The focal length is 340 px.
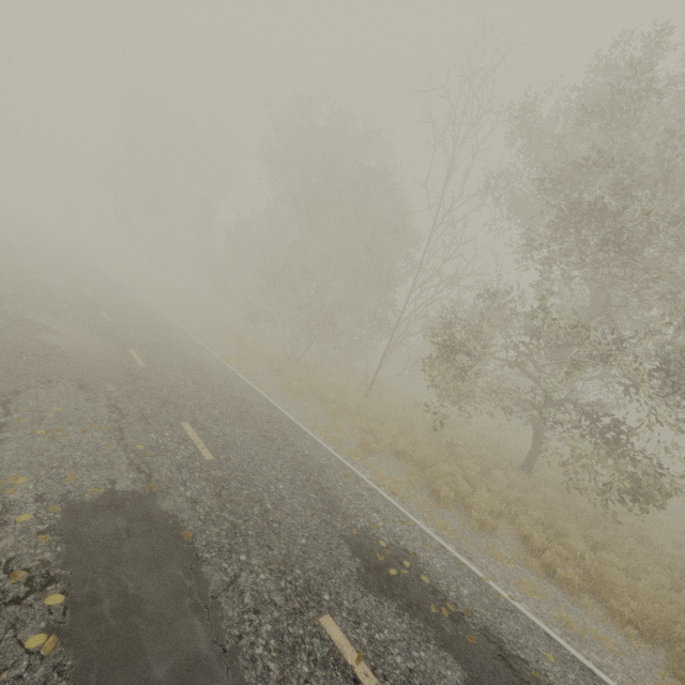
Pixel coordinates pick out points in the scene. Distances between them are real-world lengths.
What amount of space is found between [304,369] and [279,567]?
13461 mm

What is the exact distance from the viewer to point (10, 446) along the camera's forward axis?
16.7ft

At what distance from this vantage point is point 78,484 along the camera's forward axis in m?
4.81

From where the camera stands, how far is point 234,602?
3908 millimetres

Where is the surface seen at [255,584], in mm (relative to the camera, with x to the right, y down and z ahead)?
(-1073, 2983, 4215)

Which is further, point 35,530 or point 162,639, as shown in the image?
point 35,530

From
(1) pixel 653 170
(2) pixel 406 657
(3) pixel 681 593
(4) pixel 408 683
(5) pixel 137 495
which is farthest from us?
(1) pixel 653 170

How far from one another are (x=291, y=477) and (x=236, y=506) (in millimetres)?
1650

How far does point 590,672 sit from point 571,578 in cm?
260

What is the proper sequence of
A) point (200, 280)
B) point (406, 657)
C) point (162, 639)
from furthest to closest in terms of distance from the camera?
point (200, 280) > point (406, 657) > point (162, 639)

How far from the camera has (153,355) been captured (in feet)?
36.8

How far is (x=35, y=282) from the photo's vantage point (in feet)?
50.3

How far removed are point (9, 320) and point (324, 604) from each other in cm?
1159

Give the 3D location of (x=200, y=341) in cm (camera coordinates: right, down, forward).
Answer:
(-665, -3, 1606)

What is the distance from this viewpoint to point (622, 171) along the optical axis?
973 centimetres

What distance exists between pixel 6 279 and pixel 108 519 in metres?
15.3

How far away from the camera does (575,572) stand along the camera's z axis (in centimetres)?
791

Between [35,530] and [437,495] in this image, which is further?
[437,495]

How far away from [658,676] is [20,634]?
8932mm

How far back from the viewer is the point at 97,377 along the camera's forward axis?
27.0 ft

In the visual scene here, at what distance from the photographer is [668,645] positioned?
21.3 feet

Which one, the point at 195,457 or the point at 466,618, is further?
the point at 195,457

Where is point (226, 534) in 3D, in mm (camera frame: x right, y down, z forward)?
(-1641, 2715, 4840)
